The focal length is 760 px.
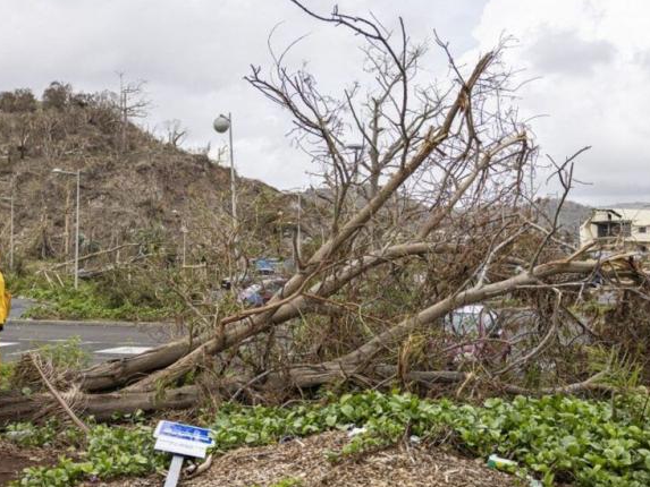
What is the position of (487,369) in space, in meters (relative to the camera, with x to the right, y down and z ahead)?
(1.46, 1.14, 6.89)

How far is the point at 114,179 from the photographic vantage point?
71942 mm

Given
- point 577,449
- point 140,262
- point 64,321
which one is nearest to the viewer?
point 577,449

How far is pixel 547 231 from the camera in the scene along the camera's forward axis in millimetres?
7895

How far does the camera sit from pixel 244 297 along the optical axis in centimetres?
792

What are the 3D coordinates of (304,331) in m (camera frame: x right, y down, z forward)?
(-0.20, 0.86, 7.44)

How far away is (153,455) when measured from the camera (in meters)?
5.15

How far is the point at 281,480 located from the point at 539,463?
4.93 ft

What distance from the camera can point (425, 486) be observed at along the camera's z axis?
4.18 meters

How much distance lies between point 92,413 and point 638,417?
4.49 meters

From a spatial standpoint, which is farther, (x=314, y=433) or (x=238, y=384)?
(x=238, y=384)

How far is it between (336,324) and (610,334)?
108 inches

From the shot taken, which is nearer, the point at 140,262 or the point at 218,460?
the point at 218,460

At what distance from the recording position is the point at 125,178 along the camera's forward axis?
2831 inches

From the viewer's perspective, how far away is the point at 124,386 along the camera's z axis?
24.6 ft

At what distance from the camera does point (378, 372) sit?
271 inches

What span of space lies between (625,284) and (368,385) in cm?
287

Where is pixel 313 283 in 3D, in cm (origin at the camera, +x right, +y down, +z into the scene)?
(-12, 41, 781)

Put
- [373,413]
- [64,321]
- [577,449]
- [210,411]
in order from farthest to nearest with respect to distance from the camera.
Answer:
[64,321]
[210,411]
[373,413]
[577,449]

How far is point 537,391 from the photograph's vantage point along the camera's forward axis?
662 cm

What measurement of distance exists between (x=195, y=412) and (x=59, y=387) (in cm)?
133

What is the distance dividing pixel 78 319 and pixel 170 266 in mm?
14596

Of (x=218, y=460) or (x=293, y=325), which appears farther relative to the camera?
(x=293, y=325)
